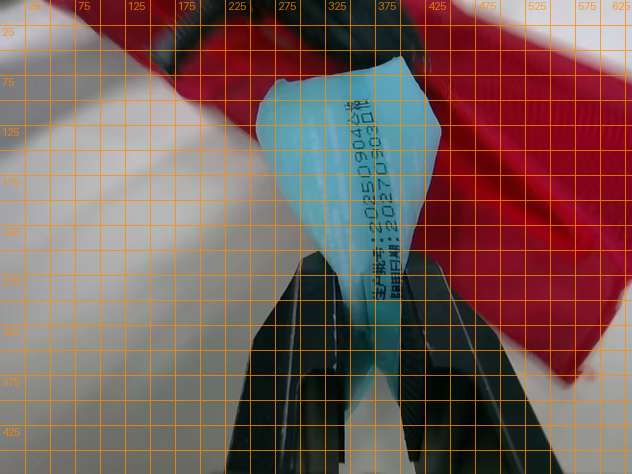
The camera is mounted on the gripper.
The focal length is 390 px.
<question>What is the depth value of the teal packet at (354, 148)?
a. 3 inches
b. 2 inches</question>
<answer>a</answer>
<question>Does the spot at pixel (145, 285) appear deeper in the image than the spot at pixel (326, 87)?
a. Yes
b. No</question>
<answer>a</answer>
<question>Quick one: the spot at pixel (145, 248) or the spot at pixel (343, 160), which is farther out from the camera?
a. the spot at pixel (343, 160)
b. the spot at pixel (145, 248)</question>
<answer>b</answer>
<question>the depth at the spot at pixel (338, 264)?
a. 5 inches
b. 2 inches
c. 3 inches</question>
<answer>c</answer>
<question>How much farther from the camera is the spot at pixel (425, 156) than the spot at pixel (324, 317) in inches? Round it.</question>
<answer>1 inch</answer>
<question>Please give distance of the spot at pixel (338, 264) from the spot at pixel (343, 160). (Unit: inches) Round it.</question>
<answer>1 inch</answer>
